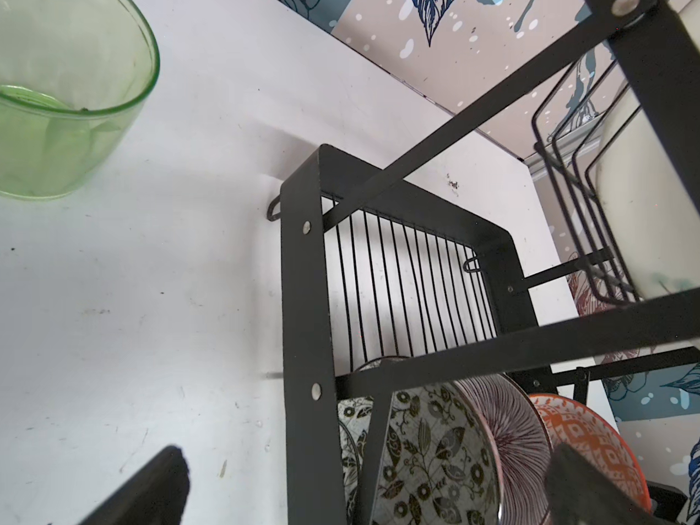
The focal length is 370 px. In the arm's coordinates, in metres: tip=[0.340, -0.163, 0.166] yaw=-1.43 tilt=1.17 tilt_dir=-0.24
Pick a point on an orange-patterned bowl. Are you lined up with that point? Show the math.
Orange-patterned bowl: at (578, 427)
Spot straight below the gripper: (164, 482)
Offset right in the image ≈ 0.253 m
Offset up in the image ≈ 0.033 m
Image right, in the arm's axes = (cos(yaw), sin(yaw)) = (cos(-1.43), sin(-1.43)) = (0.140, -0.990)
Image up, in the arm's axes = (-sin(yaw), cos(yaw)) = (0.990, 0.140)
Move = offset right × image right + offset up × image up = 0.253 × (0.140, -0.990) + 0.033 × (0.990, 0.140) = (0.068, -0.246) m
Target = tip + move = (0.340, -0.163) + (0.068, -0.246) = (0.408, -0.409) m
Length of the move = √(0.068² + (-0.246)²) = 0.255 m
Lined up (within 0.02 m)? 0.255 ≥ 0.02, so no
